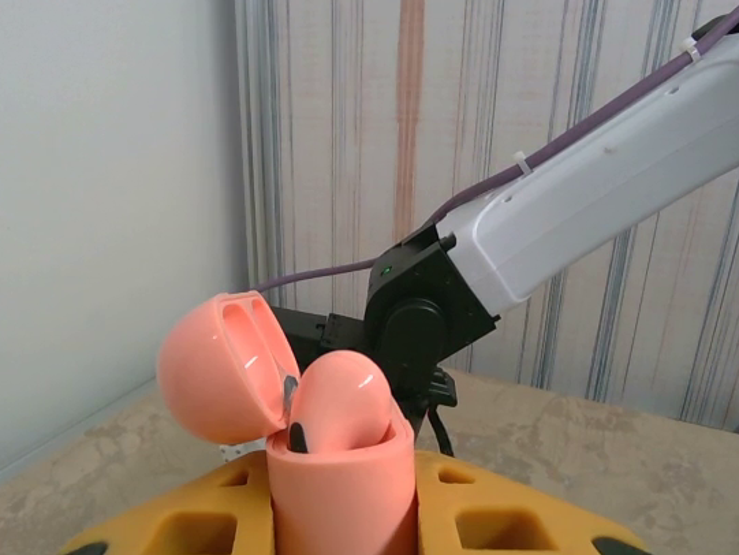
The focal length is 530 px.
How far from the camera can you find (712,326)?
0.678 meters

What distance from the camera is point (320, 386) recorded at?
75mm

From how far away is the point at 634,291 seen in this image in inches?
27.70

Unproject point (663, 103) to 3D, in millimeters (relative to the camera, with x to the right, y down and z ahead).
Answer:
(145, -86, 271)

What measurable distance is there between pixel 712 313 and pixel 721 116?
49.3 cm

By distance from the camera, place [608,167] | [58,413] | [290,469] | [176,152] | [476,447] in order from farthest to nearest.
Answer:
[176,152]
[58,413]
[476,447]
[608,167]
[290,469]

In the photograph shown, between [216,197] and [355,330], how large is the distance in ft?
2.037

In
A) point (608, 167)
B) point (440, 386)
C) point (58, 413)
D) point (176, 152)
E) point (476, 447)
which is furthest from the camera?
point (176, 152)

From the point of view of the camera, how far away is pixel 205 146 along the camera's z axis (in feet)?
2.763

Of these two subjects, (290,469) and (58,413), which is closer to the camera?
(290,469)

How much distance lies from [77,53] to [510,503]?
2.360 ft

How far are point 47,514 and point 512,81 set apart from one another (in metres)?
0.713

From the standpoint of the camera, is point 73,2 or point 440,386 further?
point 73,2

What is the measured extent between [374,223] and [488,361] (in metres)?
0.271

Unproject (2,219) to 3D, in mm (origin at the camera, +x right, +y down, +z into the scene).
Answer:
(-408, -65, 566)

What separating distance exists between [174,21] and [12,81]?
0.872 ft

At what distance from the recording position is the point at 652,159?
27.7 centimetres

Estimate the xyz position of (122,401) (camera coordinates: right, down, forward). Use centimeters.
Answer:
(-35.6, 17.8, 74.3)

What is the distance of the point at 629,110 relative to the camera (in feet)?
0.928

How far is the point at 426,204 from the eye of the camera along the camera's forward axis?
78.5cm

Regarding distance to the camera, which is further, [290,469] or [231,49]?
[231,49]

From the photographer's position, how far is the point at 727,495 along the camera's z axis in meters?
0.534

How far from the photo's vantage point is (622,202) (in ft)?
0.938
